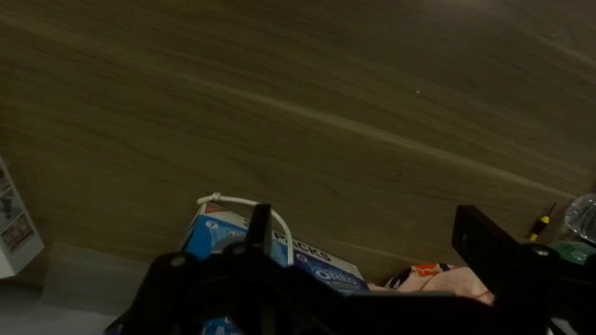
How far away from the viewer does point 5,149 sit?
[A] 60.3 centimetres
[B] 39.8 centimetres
[B] 39.8 centimetres
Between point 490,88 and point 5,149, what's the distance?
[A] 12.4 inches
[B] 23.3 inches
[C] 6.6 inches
[B] 23.3 inches
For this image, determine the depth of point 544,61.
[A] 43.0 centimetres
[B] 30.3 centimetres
[A] 43.0 centimetres
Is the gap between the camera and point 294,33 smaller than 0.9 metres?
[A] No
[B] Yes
[B] Yes
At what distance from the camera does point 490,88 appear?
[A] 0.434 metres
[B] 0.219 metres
[A] 0.434 metres
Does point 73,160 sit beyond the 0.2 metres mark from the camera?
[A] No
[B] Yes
[B] Yes
